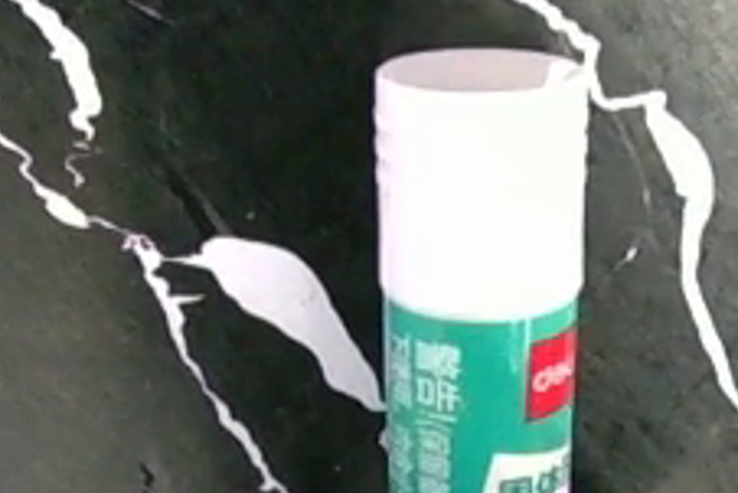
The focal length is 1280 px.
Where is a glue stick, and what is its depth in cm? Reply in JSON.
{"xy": [484, 128], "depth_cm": 11.2}
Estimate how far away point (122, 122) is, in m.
0.128
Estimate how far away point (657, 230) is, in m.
0.136
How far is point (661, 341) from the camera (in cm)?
14.2
